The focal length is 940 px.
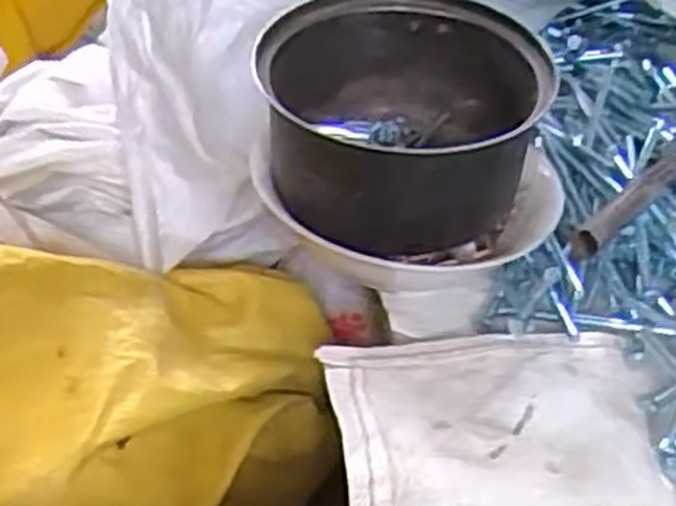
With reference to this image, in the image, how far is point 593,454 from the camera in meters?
0.493

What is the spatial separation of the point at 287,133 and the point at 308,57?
0.163 m

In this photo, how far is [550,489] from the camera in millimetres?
464

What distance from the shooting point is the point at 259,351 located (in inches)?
24.14

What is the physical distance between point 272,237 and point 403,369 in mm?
201

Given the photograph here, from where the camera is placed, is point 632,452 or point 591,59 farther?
point 591,59

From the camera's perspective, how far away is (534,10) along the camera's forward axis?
0.861 meters

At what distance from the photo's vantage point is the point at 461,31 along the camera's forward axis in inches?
25.12

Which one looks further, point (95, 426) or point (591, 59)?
point (591, 59)

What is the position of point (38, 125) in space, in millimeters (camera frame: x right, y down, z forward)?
(-197, -84, 621)

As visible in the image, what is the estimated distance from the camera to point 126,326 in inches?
20.71

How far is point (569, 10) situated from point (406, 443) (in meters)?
0.619

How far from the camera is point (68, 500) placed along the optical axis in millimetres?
462

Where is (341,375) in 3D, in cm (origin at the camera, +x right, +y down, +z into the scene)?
(0.2, 6.8, 52.5)

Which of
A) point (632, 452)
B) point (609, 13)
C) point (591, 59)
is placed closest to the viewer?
point (632, 452)

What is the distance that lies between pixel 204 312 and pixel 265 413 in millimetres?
89

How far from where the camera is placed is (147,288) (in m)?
0.557

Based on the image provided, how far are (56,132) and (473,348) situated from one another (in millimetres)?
305

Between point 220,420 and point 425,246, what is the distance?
0.155 meters

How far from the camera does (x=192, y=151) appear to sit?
629mm

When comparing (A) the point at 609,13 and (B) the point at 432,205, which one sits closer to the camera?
(B) the point at 432,205

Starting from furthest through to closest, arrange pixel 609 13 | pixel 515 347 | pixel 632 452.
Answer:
pixel 609 13 > pixel 515 347 > pixel 632 452

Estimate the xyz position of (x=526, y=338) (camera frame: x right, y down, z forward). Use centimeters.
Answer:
(11.2, 5.1, 56.4)
